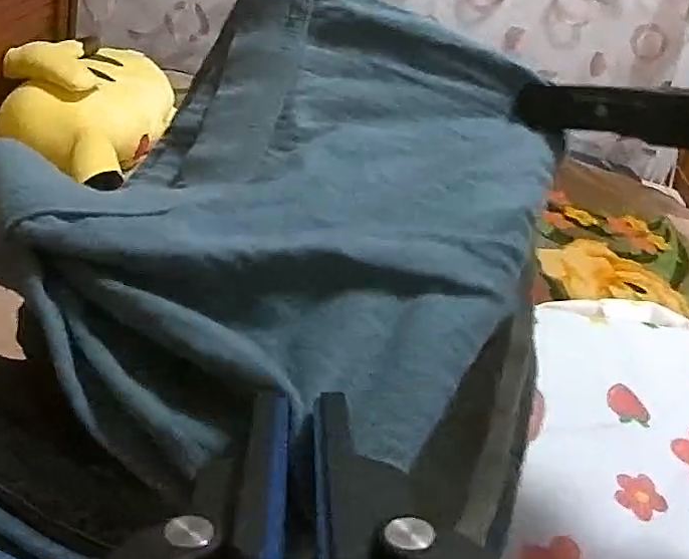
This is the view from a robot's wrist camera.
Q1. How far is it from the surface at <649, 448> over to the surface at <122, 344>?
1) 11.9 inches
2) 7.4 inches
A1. 1

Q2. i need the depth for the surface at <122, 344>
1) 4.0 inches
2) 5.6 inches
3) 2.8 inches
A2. 2

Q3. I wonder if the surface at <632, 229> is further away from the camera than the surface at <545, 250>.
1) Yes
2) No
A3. 1

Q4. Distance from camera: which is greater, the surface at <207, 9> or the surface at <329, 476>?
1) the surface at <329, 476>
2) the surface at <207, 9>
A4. 2

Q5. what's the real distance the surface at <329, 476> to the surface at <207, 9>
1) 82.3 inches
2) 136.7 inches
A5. 1

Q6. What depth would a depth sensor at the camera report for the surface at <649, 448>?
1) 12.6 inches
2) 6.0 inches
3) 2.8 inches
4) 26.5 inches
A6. 1

